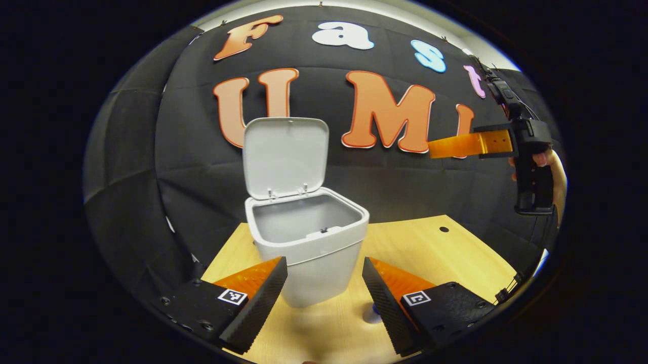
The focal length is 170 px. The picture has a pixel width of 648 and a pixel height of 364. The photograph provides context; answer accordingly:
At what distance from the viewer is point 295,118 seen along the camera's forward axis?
33.8 centimetres

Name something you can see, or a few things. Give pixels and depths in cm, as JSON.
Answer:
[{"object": "wooden desktop", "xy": [430, 253], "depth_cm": 50.9}, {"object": "white garbage bin", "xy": [309, 242], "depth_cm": 22.4}]

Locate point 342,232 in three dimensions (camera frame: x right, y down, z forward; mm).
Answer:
(29, 84, 254)

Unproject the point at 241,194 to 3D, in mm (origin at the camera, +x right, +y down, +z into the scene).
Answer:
(-346, 35, 609)

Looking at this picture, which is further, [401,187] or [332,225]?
[401,187]

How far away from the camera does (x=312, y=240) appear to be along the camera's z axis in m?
0.226

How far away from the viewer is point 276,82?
401 millimetres

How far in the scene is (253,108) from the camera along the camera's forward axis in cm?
45.0

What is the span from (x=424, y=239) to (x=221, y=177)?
915 mm

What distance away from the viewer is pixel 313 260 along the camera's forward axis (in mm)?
246

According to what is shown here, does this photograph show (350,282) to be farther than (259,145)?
Yes

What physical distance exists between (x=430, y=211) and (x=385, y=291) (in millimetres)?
838

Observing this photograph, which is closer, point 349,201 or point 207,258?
point 349,201

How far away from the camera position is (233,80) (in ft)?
1.262

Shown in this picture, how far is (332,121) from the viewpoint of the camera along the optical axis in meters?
0.482

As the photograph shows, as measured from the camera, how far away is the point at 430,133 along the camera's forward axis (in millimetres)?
516

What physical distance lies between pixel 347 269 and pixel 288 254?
18.1cm

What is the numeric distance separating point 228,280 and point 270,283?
0.032m
